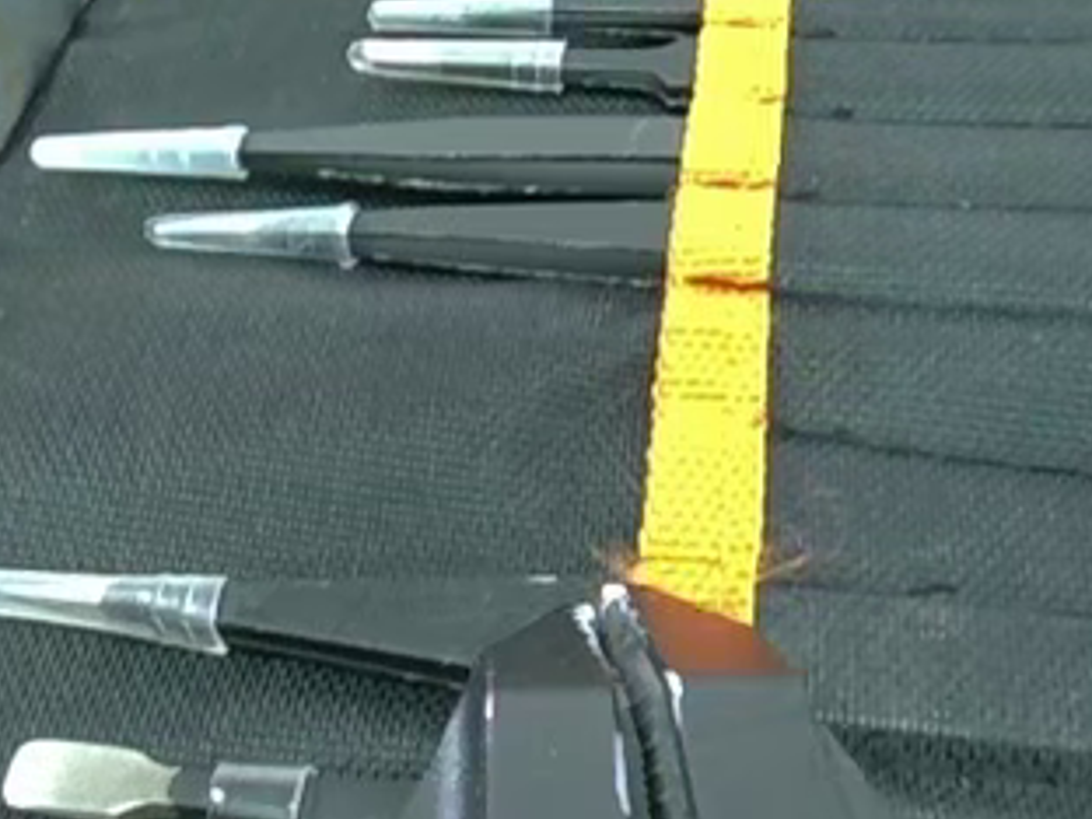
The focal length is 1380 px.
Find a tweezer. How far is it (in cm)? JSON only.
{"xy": [600, 152], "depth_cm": 15.2}
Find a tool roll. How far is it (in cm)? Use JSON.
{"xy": [1044, 379], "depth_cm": 12.7}
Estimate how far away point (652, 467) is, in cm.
12.6
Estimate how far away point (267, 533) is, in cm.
12.5
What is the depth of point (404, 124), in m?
0.157
